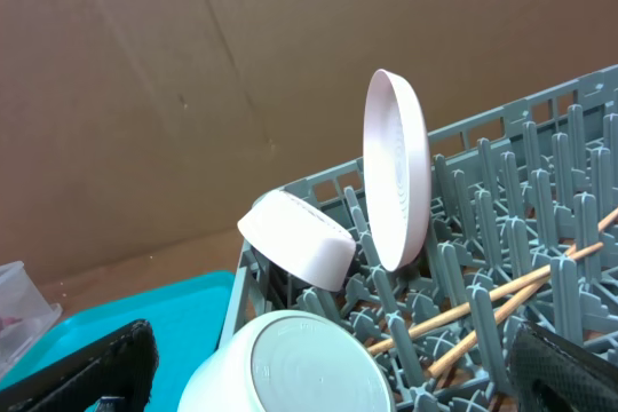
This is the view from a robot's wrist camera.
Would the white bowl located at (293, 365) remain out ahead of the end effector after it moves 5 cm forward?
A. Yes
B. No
A
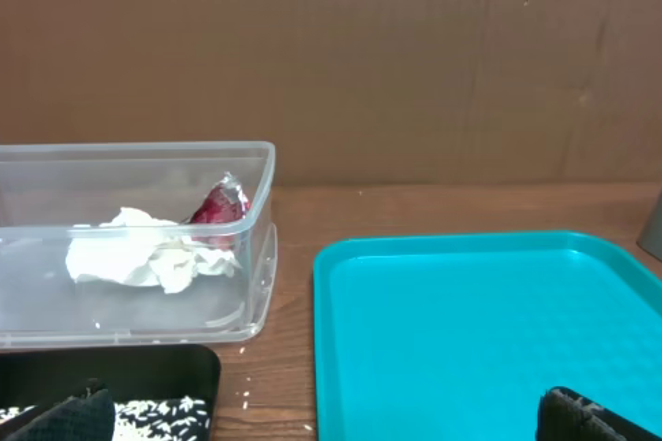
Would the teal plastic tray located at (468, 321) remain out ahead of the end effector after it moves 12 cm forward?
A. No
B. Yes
B
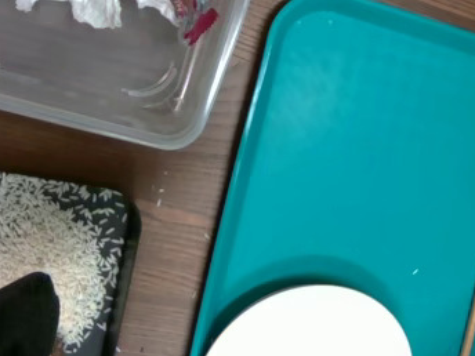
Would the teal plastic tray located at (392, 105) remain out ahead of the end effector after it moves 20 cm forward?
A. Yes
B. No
A
